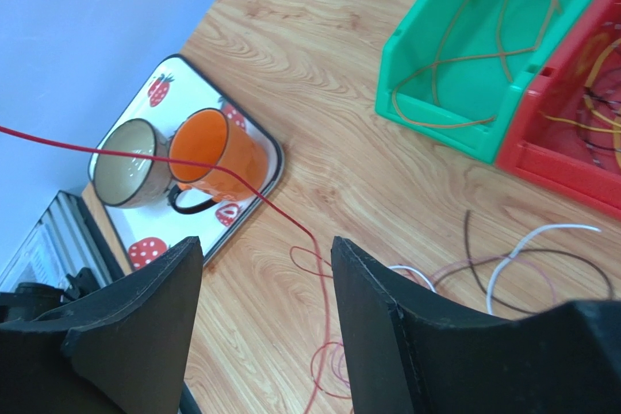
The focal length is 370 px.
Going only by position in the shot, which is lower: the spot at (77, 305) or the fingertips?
the spot at (77, 305)
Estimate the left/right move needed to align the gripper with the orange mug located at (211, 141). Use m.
left: 0.07
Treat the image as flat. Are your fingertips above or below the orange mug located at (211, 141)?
below
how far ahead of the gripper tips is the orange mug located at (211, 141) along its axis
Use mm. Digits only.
269
